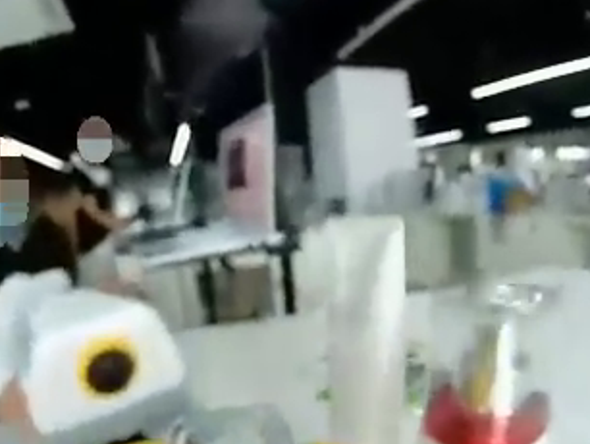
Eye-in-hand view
### Point 346,93 — depth? [inches] Answer in JSON.
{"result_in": 158.4}

### nearer the camera? point 149,398 or point 511,304
Answer in JSON.
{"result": "point 511,304"}

### Could you estimate how far point 91,302 is from the camera? [inches] Answer in JSON.
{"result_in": 6.6}

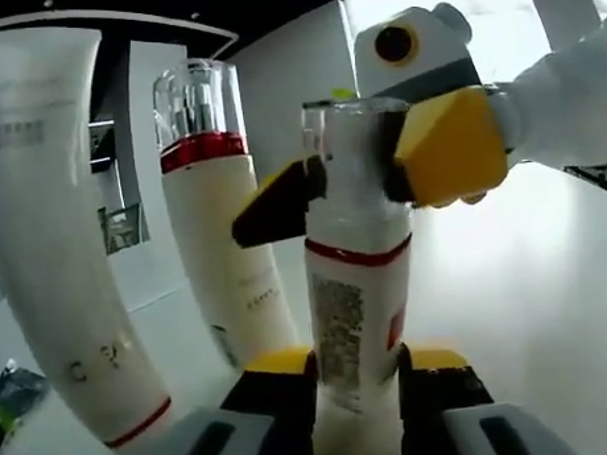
### The pump bottle near 217,205 — depth? [inches] Answer in JSON.
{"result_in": 4.5}

### nearer the camera? point 132,147 or point 345,216
Answer in JSON.
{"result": "point 345,216"}

### Could you estimate how far the small bottle near 356,296 is from the camera? [inches] Answer in JSON.
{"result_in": 3.0}

